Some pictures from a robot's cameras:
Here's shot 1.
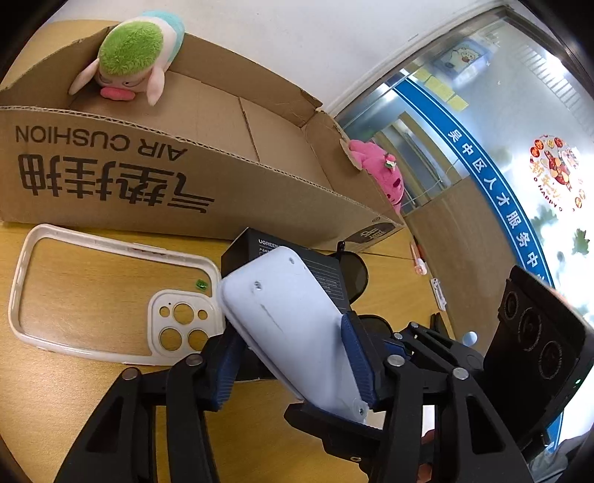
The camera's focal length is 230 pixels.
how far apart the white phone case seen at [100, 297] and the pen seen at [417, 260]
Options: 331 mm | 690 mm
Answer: 690 mm
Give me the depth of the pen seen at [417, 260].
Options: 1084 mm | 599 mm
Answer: 599 mm
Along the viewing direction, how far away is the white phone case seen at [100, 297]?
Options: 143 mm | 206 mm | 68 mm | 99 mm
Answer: 99 mm
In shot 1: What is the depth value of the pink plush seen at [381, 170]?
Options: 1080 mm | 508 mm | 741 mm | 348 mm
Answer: 508 mm
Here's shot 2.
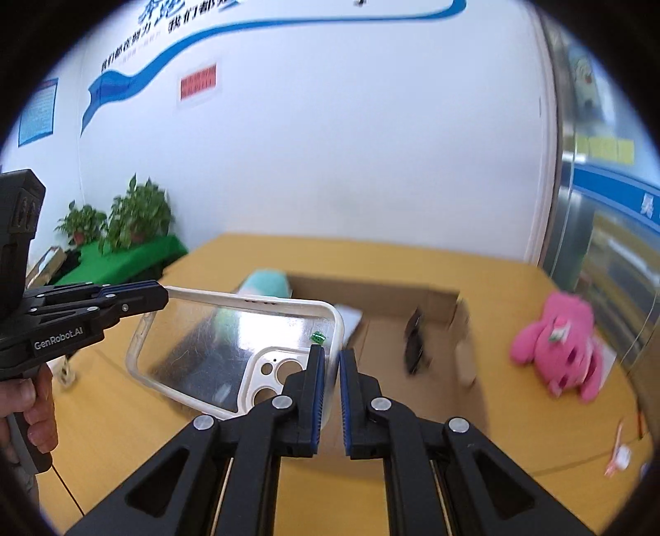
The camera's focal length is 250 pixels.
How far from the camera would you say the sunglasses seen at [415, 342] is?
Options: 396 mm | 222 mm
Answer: 396 mm
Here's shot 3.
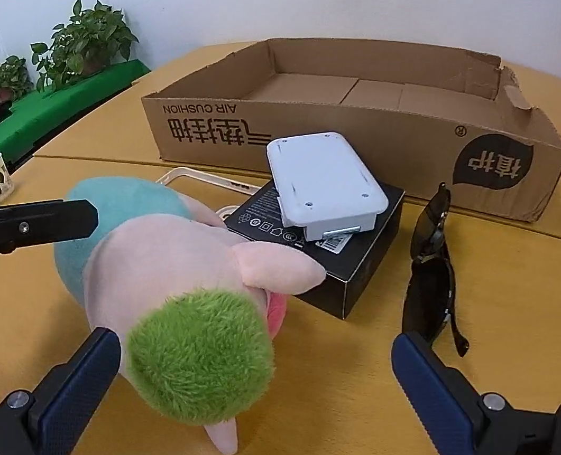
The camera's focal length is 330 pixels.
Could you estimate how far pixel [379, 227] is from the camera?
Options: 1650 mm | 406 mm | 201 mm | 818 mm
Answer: 201 mm
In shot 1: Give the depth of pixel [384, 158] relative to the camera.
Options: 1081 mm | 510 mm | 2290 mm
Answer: 510 mm
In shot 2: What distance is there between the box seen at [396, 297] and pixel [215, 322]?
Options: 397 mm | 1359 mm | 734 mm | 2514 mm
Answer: 397 mm
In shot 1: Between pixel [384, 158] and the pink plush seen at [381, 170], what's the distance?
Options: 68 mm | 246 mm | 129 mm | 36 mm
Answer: 36 mm
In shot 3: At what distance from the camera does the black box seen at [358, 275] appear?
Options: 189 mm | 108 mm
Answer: 189 mm
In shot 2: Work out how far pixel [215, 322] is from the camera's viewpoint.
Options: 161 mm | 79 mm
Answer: 161 mm
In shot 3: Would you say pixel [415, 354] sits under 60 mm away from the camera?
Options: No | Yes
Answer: No
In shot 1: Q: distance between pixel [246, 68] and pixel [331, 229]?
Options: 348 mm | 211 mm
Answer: 348 mm
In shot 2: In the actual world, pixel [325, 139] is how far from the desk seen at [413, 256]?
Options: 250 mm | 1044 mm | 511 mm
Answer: 511 mm
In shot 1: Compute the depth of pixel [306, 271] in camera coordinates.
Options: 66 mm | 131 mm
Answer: 131 mm
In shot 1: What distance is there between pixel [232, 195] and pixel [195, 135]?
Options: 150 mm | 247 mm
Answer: 150 mm
